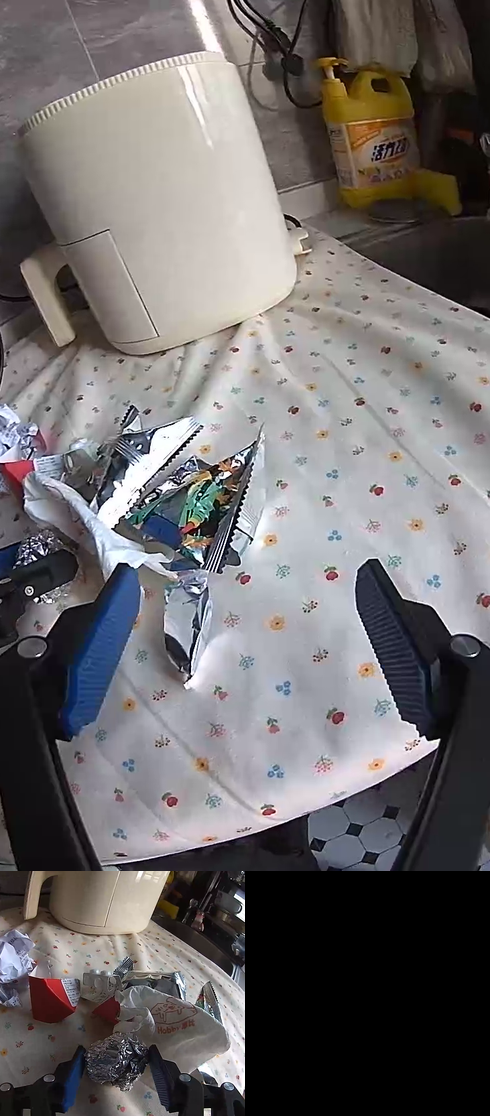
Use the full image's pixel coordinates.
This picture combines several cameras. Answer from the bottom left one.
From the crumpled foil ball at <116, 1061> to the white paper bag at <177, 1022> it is 0.055 m.
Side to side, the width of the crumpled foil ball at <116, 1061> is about 0.044 m.
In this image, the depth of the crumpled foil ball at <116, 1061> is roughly 0.104 m.
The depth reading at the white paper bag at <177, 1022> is 0.115 m.
